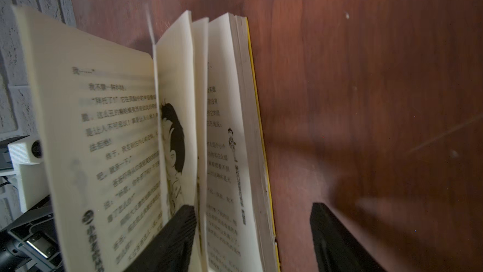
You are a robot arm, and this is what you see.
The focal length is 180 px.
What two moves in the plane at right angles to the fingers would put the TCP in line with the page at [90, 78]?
Left by 92 mm; up by 57 mm.

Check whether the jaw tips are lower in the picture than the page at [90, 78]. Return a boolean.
True.

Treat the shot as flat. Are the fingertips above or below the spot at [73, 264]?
Above.

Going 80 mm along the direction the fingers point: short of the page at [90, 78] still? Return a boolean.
False

